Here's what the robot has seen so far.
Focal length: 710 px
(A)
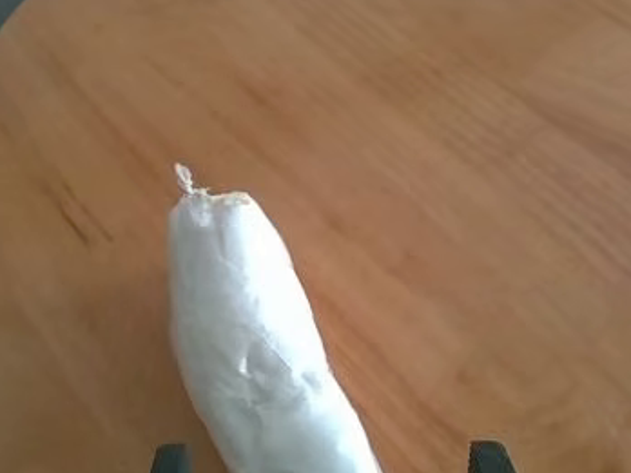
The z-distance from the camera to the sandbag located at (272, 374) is 20.4 centimetres.
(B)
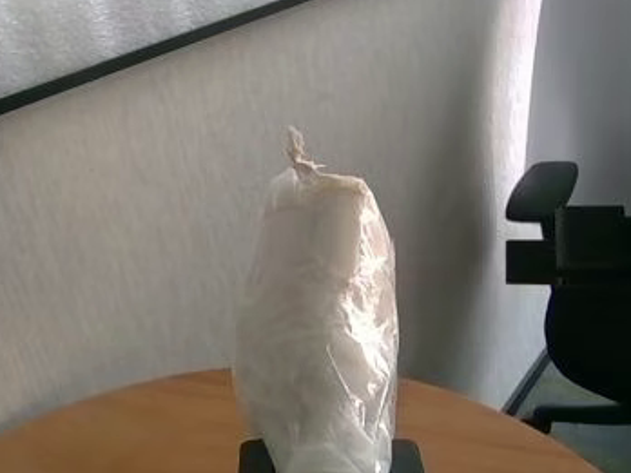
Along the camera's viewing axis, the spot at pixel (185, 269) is 72.7 centimetres out.
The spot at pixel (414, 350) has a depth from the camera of 117.8 centimetres.
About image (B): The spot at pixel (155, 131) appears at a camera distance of 66.7 centimetres.
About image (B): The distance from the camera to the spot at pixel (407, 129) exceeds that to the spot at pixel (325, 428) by 89.2 centimetres.
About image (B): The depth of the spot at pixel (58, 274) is 60.5 centimetres.
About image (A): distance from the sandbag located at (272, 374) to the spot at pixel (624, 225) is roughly 16.5 centimetres
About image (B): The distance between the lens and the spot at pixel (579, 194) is 133.9 centimetres.
